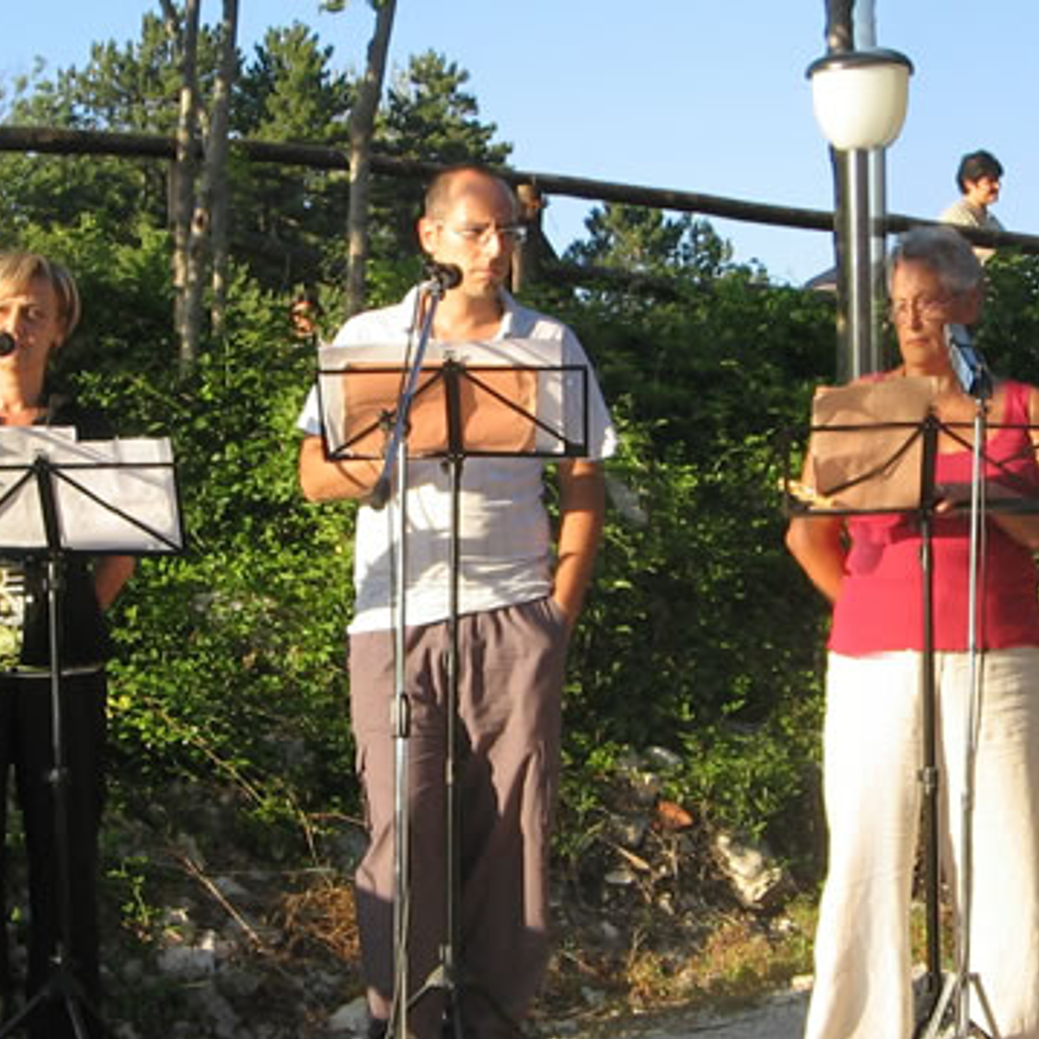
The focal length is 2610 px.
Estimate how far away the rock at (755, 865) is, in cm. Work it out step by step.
Edge pixels: (718, 832), (769, 901)
Real size ≈ 31.1 cm
Apparent size = √((769 − 718)² + (901 − 832)²) = 86 px
Depth = focal length × real size ÷ apparent size = 2610 × 31.1 ÷ 86 = 943.8 cm
